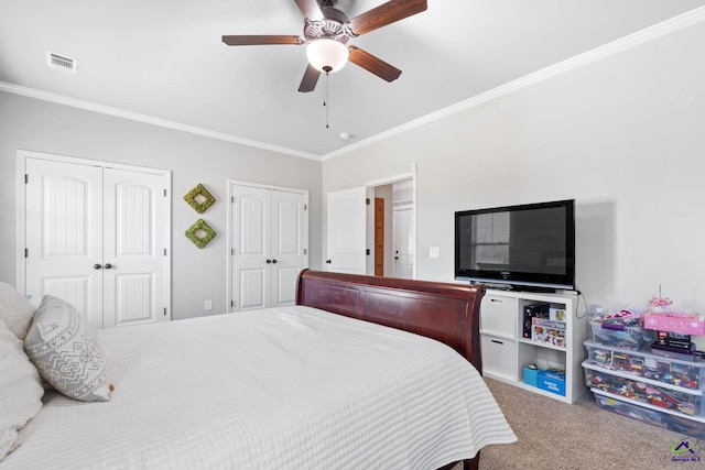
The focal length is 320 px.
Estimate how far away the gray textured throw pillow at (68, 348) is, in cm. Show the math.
Opposite edges: (34, 312), (109, 400)
Actual span ≈ 34.8 cm
Apparent span = √((109 − 34)² + (400 − 312)²) = 116 px
Depth = focal length × actual span / apparent span = 320 × 34.8 / 116 = 96.0 cm
